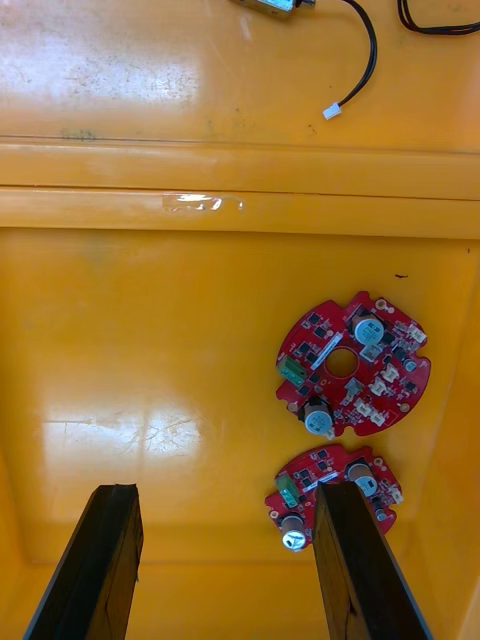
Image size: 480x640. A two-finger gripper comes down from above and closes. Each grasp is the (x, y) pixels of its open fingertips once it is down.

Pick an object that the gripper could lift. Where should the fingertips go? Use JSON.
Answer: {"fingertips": [[333, 69], [374, 105]]}

